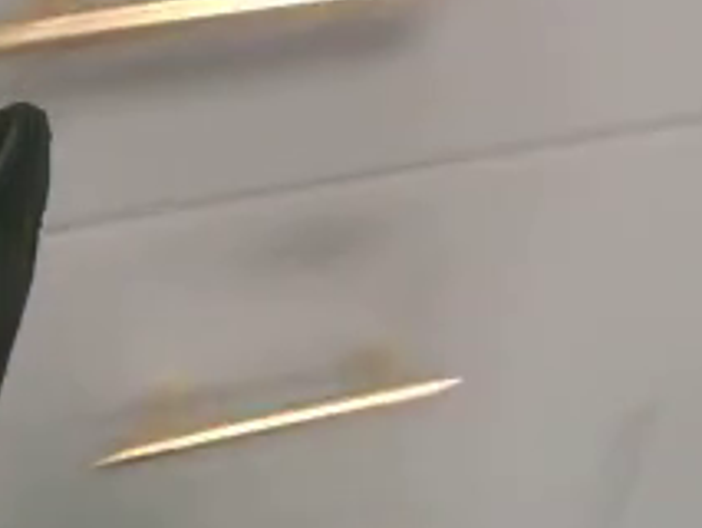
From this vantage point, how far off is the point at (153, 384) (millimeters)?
441 millimeters

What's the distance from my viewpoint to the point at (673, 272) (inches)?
18.4 inches

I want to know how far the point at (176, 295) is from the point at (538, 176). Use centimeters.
14.2 centimeters

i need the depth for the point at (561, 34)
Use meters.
0.348 meters

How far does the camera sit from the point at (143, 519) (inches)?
20.4 inches

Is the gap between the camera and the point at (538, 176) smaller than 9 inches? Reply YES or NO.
NO

